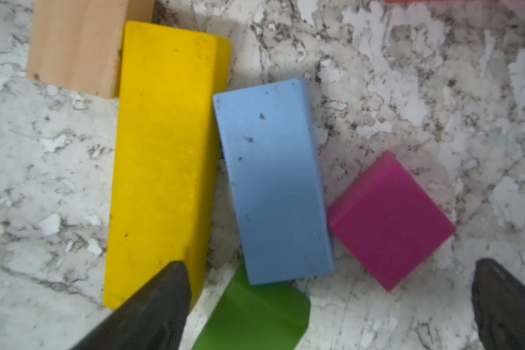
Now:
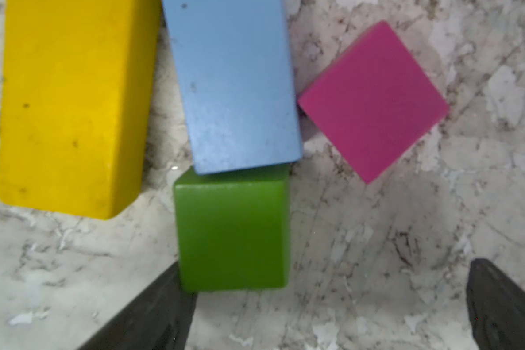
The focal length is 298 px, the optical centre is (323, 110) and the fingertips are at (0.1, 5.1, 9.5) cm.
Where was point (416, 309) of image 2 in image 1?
out of view
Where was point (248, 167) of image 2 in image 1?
[289, 280]
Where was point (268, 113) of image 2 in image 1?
[305, 236]
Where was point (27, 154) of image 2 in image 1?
[126, 271]
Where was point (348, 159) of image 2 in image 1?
[371, 273]
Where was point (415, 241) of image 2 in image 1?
[436, 331]
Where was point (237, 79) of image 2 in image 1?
[280, 211]
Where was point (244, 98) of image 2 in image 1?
[285, 225]
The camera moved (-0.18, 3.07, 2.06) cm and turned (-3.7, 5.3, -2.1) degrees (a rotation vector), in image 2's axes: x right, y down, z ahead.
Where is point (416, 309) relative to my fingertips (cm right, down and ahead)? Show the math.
Match in image 1: out of view, so can't triangulate
Depth ≈ 10.6 cm
Right of the camera ≈ 3.3 cm
Down from the camera ≈ 6.6 cm
From the fingertips = (right, down, depth) − fingertips = (3.3, 6.6, 10.6) − (0.1, 5.1, 9.5) = (3.2, 1.5, 1.1) cm
Would the fingertips close on that exact spot? no
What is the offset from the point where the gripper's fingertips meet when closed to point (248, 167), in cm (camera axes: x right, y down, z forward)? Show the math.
Match in image 1: (289, 280)
Lens distortion: small, but non-square pixels can throw off triangulation
Depth ≈ 8.5 cm
Right of the camera = (x − centre x) × depth ÷ focal length = (248 − 323) × 8.5 ÷ 298 = -2.1 cm
Down from the camera = (y − centre y) × depth ÷ focal length = (167 − 110) × 8.5 ÷ 298 = 1.6 cm
From the fingertips = (right, down, depth) − fingertips = (-2.1, 1.6, 8.5) − (0.1, 5.1, 9.5) = (-2.2, -3.5, -1.0) cm
Would the fingertips close on that exact spot? no
